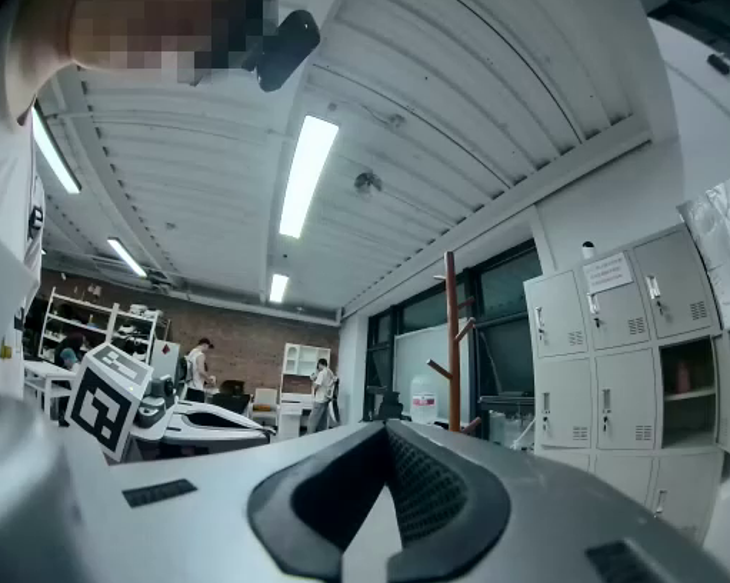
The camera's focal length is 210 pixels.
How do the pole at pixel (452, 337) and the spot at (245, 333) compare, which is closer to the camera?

The pole at pixel (452, 337), I think.

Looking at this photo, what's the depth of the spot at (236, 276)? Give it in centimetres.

372.6 centimetres.

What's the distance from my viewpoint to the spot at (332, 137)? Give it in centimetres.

The spot at (332, 137) sits about 112.4 centimetres away.

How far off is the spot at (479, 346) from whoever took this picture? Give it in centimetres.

I'd estimate 200.3 centimetres.

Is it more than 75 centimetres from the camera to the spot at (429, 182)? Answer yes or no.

Yes.

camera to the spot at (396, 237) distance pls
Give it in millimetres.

Approximately 2555 millimetres.

